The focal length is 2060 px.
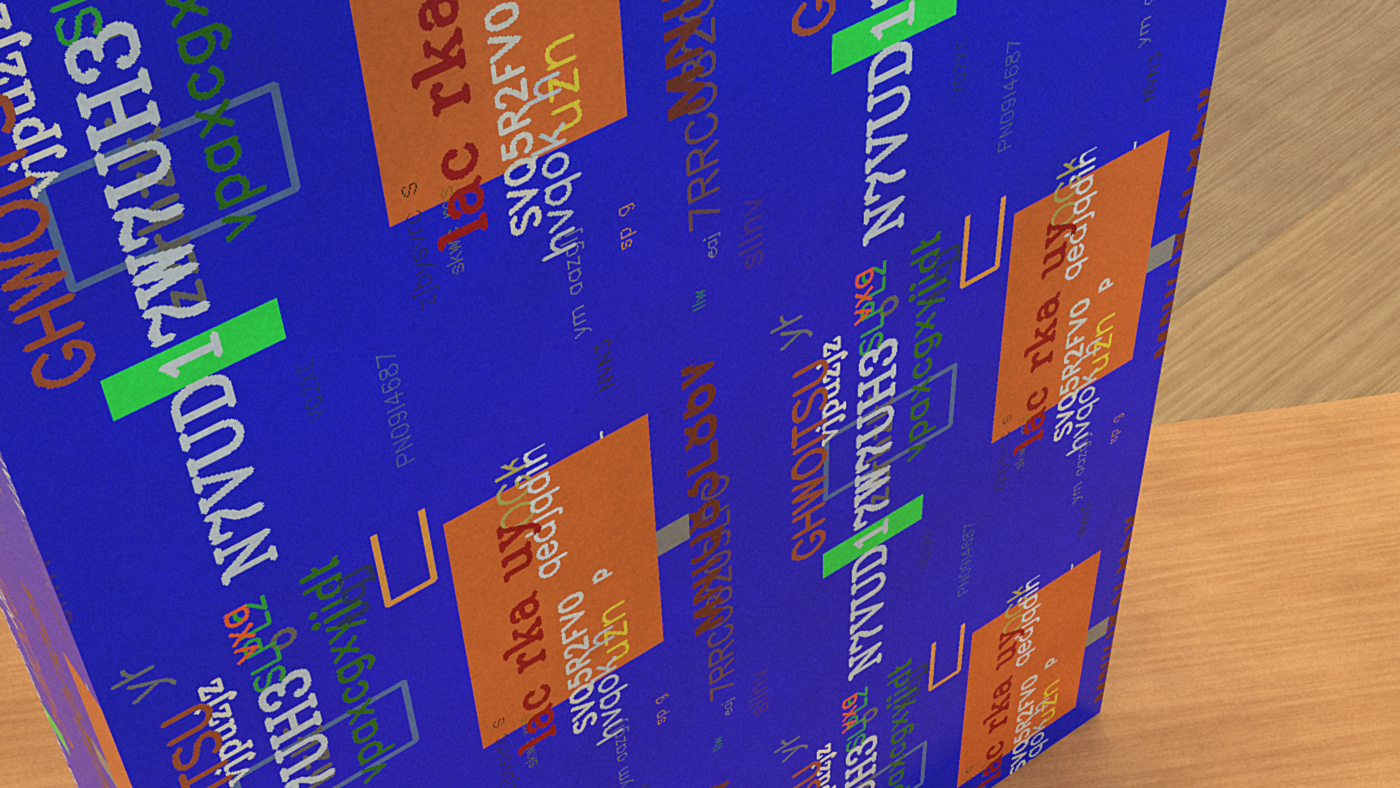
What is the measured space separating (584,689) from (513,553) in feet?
0.126

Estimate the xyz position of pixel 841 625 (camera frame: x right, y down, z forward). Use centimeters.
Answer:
(2.4, 3.9, 34.8)

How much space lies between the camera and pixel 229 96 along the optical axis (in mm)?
208

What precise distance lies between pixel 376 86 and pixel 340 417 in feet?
0.146

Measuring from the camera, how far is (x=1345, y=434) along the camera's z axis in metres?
0.494

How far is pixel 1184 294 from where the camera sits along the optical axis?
6.512 feet

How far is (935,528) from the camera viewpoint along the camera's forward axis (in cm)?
34.8

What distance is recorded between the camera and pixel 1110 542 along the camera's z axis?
393mm

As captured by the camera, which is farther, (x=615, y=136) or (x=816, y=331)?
(x=816, y=331)

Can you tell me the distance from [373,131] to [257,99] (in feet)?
0.051

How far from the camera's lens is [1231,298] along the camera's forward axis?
103.7 cm

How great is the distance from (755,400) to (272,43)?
0.352 ft

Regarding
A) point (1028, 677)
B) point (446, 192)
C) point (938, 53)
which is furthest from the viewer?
point (1028, 677)

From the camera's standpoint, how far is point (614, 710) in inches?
12.56

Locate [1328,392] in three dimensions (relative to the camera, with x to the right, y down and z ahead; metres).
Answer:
(0.302, -0.001, 0.988)

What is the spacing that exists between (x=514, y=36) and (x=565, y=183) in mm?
24

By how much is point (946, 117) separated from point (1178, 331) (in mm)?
764

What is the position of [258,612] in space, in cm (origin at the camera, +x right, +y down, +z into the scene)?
(-5.5, 2.7, 25.5)

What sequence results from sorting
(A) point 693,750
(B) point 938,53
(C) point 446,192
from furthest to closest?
1. (A) point 693,750
2. (B) point 938,53
3. (C) point 446,192

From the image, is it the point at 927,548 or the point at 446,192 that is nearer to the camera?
the point at 446,192

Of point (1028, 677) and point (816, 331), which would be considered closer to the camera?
point (816, 331)

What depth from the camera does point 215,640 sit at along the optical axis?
0.832ft

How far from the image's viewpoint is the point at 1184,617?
456 millimetres
